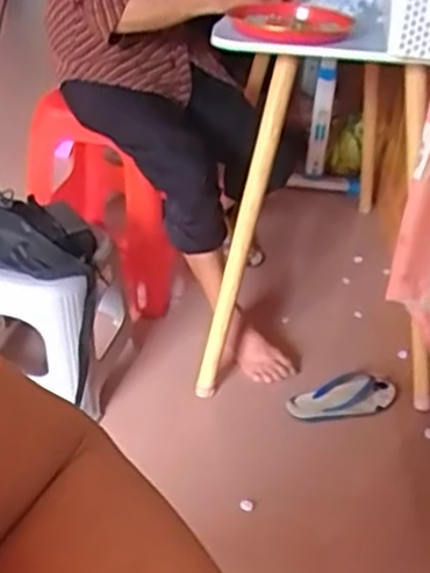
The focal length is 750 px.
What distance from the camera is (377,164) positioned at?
8.112ft

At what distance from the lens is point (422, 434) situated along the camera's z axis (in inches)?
58.88

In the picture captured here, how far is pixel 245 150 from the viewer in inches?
67.13

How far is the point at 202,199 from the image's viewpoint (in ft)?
4.76

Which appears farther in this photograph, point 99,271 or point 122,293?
point 122,293

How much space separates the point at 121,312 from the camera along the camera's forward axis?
5.489ft

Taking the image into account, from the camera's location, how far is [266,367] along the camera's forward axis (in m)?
1.64

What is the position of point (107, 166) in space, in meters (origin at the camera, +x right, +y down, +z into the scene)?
(-0.279, -0.311, 1.959)

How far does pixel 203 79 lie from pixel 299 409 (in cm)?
72.1

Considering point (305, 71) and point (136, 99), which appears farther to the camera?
point (305, 71)

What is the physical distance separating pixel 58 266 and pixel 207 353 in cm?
36.4

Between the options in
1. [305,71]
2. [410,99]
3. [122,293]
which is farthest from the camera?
[305,71]

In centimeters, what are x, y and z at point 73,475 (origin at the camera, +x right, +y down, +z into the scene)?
(-5.7, 7.6, 30.7)

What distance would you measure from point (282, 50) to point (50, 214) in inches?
20.86

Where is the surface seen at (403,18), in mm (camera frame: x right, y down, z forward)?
(314, -446, 1233)

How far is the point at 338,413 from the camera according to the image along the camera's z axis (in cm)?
157.2

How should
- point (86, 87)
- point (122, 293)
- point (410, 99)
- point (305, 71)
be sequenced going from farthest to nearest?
point (305, 71) → point (122, 293) → point (86, 87) → point (410, 99)

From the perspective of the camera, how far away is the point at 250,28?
1.24 m

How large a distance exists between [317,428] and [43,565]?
51.13 inches

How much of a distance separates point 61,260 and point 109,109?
0.35m

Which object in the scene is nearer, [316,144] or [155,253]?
[155,253]

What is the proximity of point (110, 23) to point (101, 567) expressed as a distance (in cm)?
128.7

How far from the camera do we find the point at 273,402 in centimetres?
160.2
